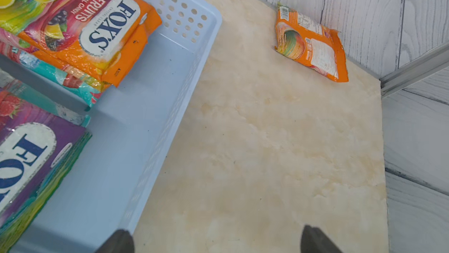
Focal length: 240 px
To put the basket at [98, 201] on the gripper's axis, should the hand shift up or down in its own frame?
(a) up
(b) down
(b)
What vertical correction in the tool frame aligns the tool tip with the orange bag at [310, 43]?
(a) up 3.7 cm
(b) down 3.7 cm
(b)
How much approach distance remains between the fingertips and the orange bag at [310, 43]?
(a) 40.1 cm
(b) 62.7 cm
(a)
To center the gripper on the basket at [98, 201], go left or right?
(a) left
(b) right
(a)
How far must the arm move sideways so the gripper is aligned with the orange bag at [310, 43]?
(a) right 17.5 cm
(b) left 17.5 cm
(a)
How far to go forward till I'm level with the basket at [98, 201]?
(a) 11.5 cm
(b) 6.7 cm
(a)
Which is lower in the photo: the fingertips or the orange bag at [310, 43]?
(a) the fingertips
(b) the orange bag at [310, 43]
(a)
